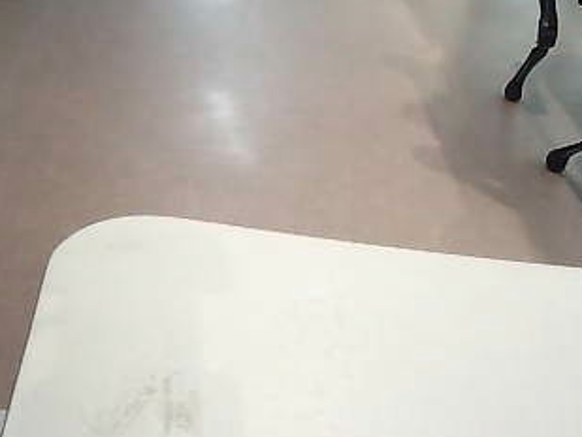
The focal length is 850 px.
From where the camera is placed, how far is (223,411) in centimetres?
31.2

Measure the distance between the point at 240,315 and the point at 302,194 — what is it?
1458 mm

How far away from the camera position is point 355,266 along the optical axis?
0.396 metres

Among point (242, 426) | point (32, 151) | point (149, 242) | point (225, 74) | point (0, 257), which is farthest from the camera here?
point (225, 74)

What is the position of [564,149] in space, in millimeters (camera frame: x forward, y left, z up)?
(1993, -603, 156)

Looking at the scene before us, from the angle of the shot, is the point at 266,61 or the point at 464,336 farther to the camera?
the point at 266,61

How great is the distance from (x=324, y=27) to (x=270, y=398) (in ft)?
7.855

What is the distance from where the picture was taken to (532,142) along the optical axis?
212.0 centimetres

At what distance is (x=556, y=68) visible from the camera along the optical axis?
2.527m

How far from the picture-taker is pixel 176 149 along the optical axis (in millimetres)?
1906

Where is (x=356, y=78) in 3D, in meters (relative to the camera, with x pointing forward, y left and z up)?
(2.338, -0.178, 0.382)

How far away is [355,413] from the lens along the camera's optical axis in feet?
1.053

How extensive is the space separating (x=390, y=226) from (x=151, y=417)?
1462 millimetres

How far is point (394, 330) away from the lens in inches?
14.30

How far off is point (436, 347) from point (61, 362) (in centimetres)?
14.9

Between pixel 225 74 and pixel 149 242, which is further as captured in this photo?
pixel 225 74

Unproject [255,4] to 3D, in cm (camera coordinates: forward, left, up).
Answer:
(272.1, 11.3, 68.8)

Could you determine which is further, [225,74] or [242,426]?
[225,74]

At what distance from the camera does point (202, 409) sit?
0.311 m

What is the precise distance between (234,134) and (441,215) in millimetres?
514

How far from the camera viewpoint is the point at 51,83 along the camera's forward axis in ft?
6.917

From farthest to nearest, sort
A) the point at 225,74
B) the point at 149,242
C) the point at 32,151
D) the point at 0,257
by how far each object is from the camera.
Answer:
the point at 225,74
the point at 32,151
the point at 0,257
the point at 149,242

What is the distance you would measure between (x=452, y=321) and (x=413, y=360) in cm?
3.4
